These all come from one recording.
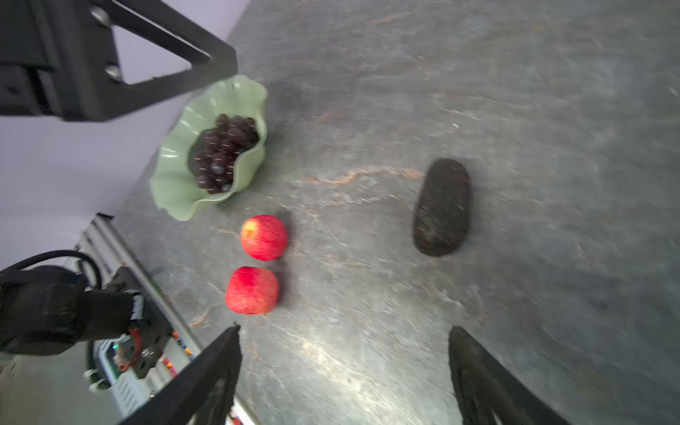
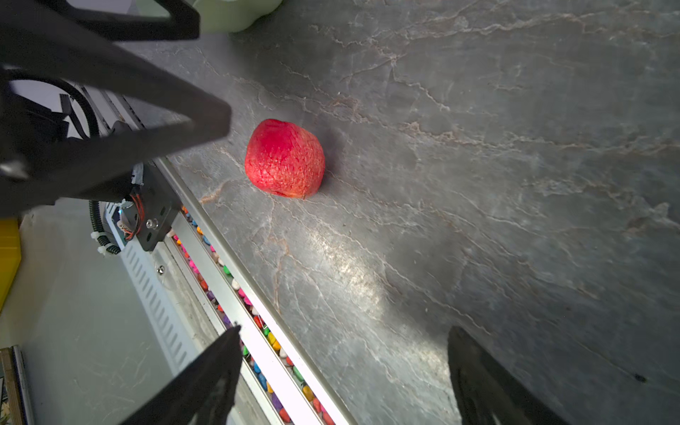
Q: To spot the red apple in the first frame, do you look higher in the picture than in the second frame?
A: no
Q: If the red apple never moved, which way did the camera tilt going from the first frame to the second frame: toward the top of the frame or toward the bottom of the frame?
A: toward the bottom of the frame
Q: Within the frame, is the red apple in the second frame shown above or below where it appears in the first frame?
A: above
